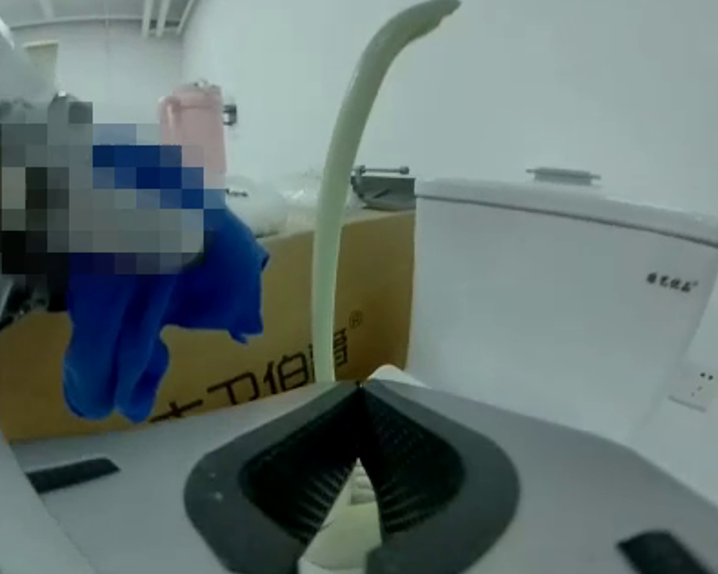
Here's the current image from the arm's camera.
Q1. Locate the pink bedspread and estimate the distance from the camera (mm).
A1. This photo doesn't show any pink bedspread.

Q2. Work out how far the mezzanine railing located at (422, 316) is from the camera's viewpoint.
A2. I can't find the mezzanine railing in this picture.

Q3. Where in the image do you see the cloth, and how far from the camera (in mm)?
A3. (162, 271), 118 millimeters

